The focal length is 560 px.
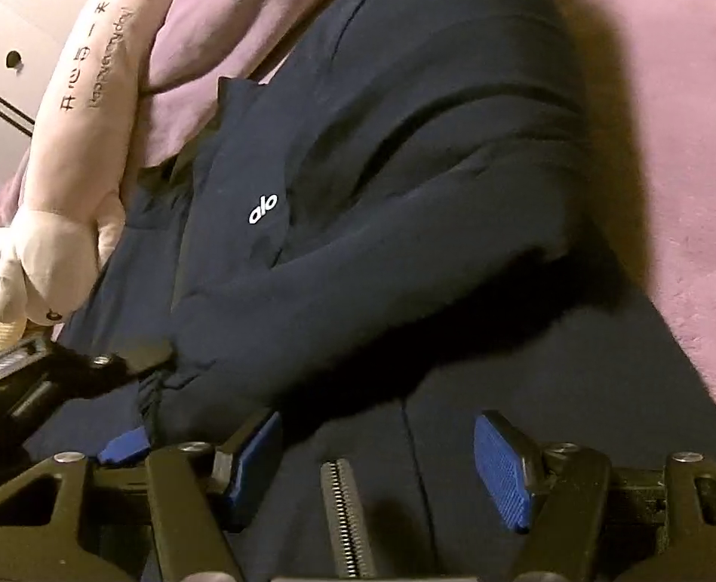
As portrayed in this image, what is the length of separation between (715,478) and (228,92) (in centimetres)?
54.1

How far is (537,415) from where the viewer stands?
15.0 centimetres

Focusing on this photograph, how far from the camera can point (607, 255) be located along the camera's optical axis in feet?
0.563

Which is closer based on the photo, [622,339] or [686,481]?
[686,481]

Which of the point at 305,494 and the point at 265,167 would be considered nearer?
the point at 305,494

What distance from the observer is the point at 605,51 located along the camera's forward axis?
22.4 cm

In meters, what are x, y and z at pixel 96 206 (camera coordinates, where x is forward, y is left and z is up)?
(0.707, 0.357, 0.115)

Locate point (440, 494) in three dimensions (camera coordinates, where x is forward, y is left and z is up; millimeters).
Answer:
(153, -23, -58)

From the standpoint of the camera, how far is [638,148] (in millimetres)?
189

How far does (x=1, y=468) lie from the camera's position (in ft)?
0.759

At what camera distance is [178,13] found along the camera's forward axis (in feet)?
2.045

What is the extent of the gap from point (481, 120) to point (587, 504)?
115mm

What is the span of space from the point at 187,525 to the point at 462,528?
3.76 inches

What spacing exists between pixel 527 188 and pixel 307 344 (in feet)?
0.278

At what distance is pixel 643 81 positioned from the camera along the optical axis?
200 millimetres

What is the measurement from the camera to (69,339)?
0.553 m

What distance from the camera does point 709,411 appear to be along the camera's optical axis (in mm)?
126

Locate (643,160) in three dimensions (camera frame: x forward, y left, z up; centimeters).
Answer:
(18.5, -10.5, 4.8)

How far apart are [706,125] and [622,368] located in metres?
0.098

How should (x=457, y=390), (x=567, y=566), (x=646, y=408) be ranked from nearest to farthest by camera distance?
(x=567, y=566)
(x=646, y=408)
(x=457, y=390)

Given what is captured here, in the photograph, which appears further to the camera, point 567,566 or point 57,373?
point 57,373

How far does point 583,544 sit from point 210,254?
372 millimetres

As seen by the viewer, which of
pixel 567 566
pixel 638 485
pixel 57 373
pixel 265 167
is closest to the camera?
pixel 567 566
